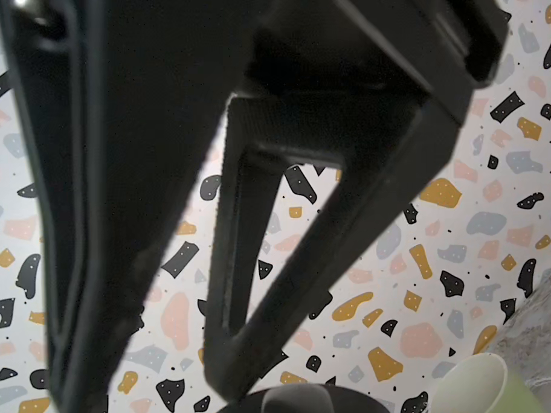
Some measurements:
What's the depth to the spot at (x=509, y=348)?
(A) 0.271 meters (B) 0.489 meters
B
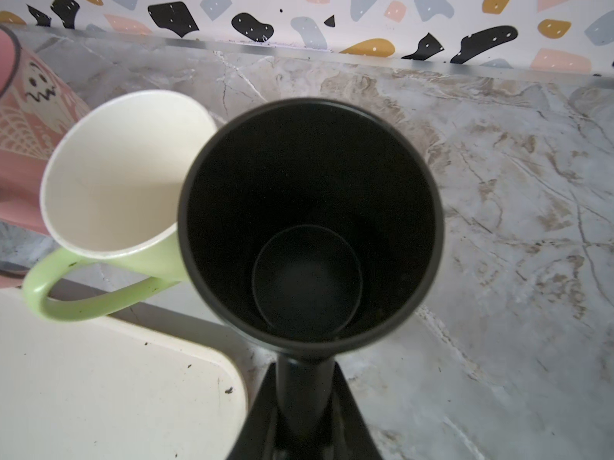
What's the depth to the spot at (x=375, y=102)?
(A) 0.164 meters (B) 0.251 meters
B
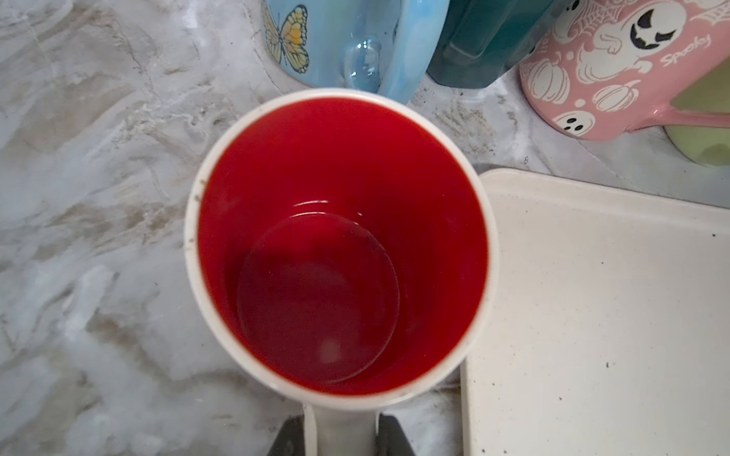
What's the depth to the spot at (x=261, y=399)?
(A) 0.143 meters (B) 0.241 meters (C) 0.406 meters
A
